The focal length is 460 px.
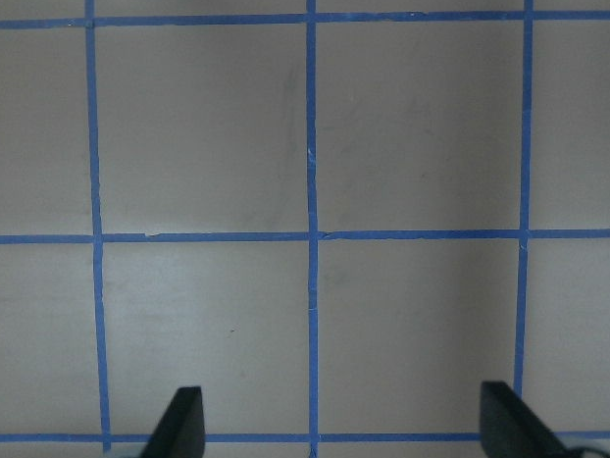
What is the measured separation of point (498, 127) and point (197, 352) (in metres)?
0.427

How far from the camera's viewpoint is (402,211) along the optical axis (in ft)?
1.689

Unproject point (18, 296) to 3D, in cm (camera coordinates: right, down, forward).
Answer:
(-33.2, 7.8, 52.6)

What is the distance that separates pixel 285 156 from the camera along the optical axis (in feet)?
1.677

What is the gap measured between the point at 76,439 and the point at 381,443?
0.362 metres

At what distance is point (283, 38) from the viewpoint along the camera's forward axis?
1.644ft

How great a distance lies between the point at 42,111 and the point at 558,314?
62.8 cm

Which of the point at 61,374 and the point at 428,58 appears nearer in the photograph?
the point at 428,58

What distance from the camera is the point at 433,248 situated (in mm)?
518

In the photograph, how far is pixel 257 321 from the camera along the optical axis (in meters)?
0.526

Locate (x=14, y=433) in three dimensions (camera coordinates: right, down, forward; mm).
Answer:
(-347, 245, 540)

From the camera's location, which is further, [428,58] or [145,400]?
[145,400]

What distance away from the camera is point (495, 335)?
525mm

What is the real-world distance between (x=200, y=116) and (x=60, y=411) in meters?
0.384

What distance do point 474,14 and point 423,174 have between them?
181mm

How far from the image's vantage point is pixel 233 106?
507 millimetres

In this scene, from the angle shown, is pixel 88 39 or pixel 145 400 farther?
pixel 145 400

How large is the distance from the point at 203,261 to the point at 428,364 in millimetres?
285

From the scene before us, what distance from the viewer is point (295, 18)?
499mm

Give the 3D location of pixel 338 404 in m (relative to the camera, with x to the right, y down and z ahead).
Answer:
(0.040, 0.205, 0.533)

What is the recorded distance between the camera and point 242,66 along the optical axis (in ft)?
1.653
